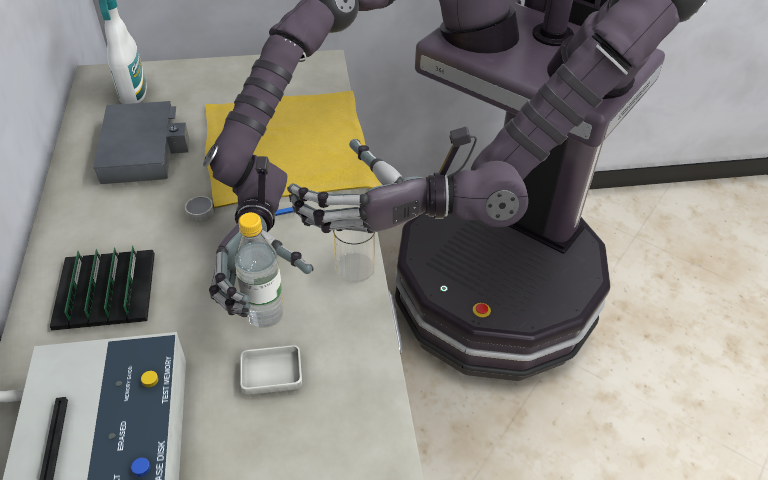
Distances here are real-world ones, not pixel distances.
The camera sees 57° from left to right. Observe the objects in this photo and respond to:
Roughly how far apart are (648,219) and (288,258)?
178.0cm

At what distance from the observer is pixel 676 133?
248.6 centimetres

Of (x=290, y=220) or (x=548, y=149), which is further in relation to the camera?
(x=290, y=220)

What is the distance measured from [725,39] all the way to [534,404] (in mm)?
1282

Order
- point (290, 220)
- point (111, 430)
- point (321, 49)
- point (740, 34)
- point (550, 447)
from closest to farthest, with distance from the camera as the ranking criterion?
1. point (111, 430)
2. point (290, 220)
3. point (550, 447)
4. point (321, 49)
5. point (740, 34)

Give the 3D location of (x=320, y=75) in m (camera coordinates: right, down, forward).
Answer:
(-0.146, -0.379, 1.645)

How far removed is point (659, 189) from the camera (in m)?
2.621

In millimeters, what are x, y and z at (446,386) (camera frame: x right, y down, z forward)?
(177, 416, 2028)

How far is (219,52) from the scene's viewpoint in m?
2.017

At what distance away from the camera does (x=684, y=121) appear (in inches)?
96.47

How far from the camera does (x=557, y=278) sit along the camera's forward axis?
197.7cm

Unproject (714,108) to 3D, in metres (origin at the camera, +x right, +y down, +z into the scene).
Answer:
(1.122, -0.447, 2.427)

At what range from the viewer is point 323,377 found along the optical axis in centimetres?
108.6

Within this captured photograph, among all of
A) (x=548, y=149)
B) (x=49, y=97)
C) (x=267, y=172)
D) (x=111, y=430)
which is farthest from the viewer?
(x=49, y=97)

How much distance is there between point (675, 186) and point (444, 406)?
4.252 ft

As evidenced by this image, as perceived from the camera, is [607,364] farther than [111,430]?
Yes

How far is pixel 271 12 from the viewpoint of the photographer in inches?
76.84

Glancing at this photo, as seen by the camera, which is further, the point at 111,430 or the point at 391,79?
the point at 391,79

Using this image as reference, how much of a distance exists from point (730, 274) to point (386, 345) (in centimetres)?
165.8

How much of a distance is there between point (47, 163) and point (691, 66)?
6.258 feet

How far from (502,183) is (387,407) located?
0.368 m

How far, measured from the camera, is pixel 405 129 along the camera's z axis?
2.307 meters

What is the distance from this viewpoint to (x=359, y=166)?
1.419m
